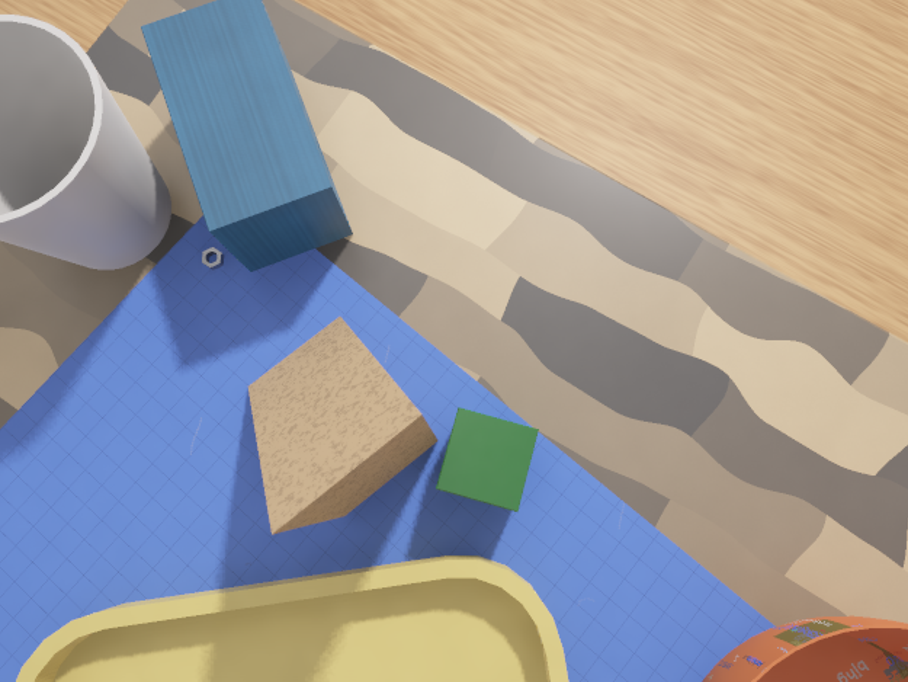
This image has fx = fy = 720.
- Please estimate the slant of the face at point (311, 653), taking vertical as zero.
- 90°.
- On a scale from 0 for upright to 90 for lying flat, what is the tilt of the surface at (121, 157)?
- 8°.
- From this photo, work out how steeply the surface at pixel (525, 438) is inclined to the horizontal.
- 0°.
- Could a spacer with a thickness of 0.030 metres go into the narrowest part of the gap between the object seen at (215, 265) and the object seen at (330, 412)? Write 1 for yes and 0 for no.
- 1
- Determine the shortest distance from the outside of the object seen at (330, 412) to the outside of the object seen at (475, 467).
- 0.006 metres.
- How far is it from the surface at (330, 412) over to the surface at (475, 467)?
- 0.078 metres.
